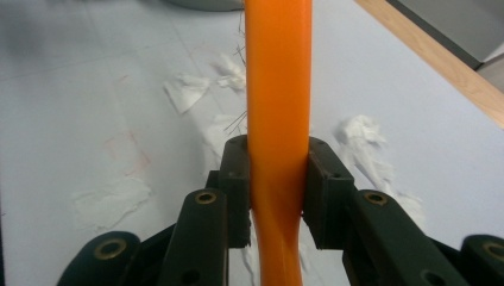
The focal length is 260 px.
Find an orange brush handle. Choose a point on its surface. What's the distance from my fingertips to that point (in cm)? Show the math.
Where the fingertips would meet: at (272, 157), depth ~ 11.2 cm
Orange brush handle: at (277, 19), depth ~ 7.9 cm
Ahead = object depth - fingertip depth = 7.9 - 11.2 = -3.3 cm
Right of the fingertips ~ -0.1 cm
Down from the fingertips ~ -4.4 cm
Total distance = sqrt(ahead**2 + right**2 + down**2) = sqrt((-3.3)**2 + (-0.1)**2 + (-4.4)**2) = 5.5 cm
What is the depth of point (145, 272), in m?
0.061
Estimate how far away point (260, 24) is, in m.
0.079
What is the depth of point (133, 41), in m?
0.315
